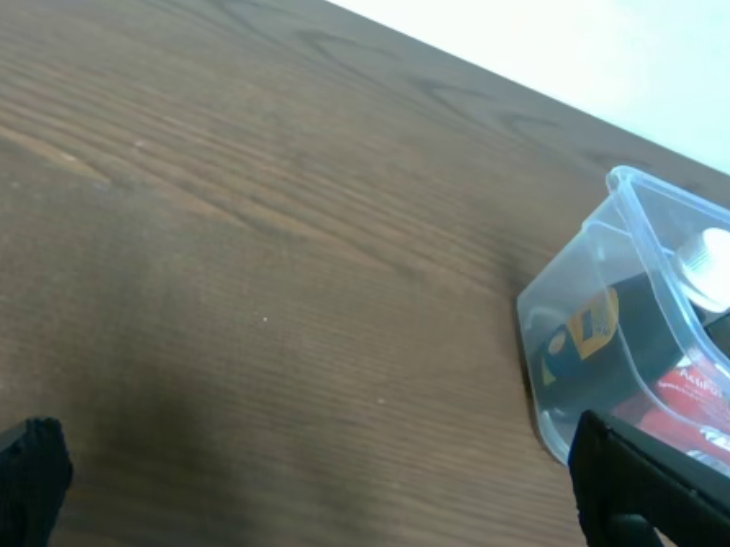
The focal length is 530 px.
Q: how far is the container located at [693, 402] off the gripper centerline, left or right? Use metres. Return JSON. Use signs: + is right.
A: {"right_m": 0.152}
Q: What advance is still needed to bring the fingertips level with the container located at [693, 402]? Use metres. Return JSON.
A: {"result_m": 0.089}
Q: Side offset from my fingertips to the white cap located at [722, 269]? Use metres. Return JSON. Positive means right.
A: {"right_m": 0.166}
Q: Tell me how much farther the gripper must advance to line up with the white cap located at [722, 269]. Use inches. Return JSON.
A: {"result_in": 4.5}
